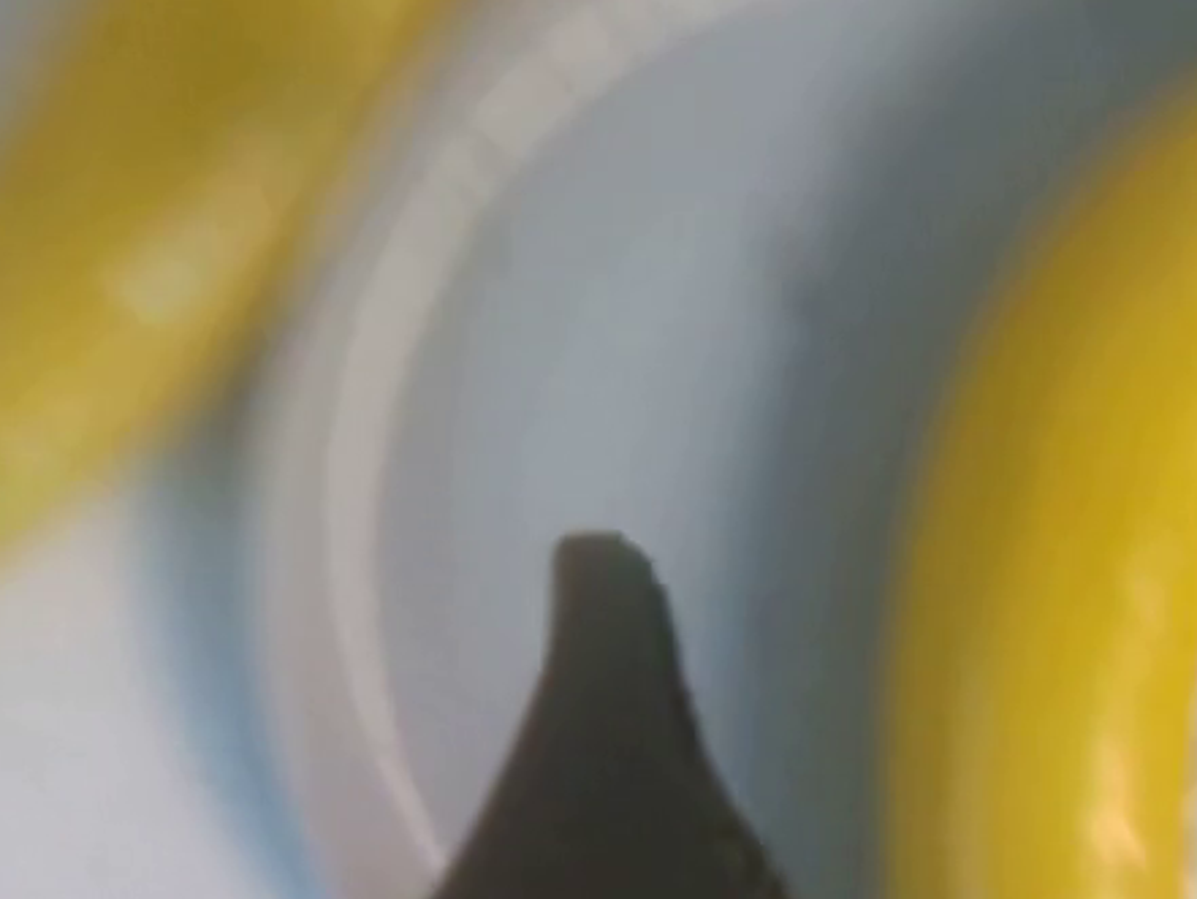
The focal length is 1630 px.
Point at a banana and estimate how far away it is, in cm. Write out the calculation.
Pixel: (104, 270)
Endpoints: (34, 82), (302, 225)
Apparent size = √((302 − 34)² + (225 − 82)²) = 304 px
True size ≈ 3.7 cm
Depth = focal length × true size / apparent size = 1630 × 3.7 / 304 = 19.8 cm
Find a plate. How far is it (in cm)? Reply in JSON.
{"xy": [766, 85], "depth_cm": 22.9}
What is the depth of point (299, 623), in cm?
23.4
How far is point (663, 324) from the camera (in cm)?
23.3
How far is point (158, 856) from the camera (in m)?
0.24
